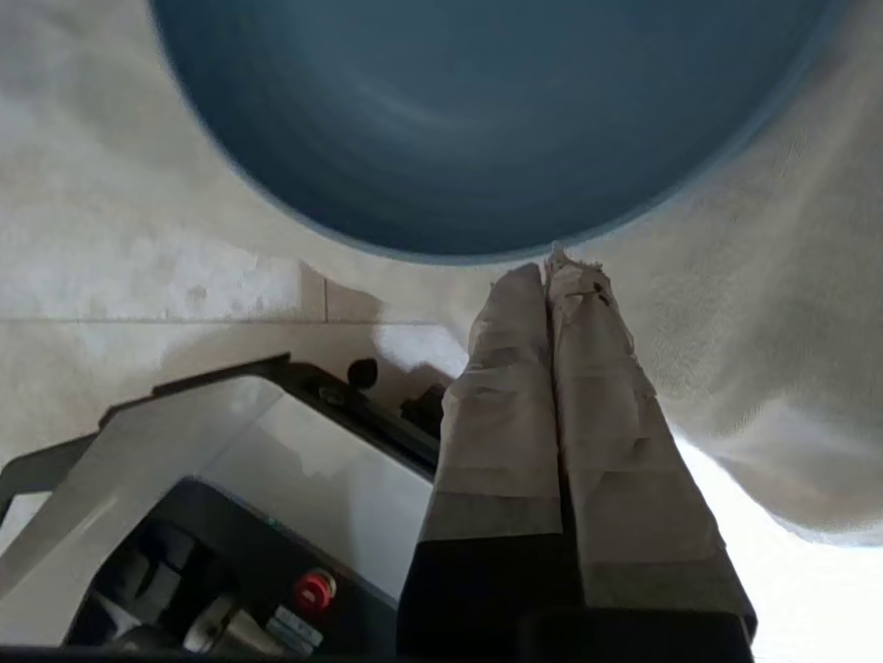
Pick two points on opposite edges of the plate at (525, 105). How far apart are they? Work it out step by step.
Real span: about 15.7 cm
Endpoints: (191, 105), (778, 105)
Span in pixels = 778 - 191 = 587 px
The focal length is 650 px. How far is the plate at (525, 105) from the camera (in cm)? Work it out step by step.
Distance = focal length * real span / span in pixels = 650 * 15.7 / 587 = 17.4 cm
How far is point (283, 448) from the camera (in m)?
0.481
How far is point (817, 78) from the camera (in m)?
0.150
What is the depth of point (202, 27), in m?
0.189
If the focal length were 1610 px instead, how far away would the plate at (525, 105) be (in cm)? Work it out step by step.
Distance = focal length * real span / span in pixels = 1610 * 15.7 / 587 = 43.1 cm
